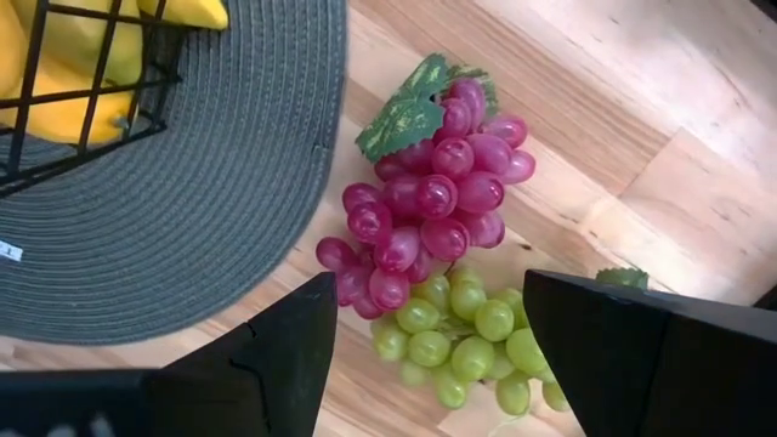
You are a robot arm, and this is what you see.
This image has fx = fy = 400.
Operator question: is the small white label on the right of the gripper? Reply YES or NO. NO
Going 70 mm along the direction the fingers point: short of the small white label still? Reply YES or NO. YES
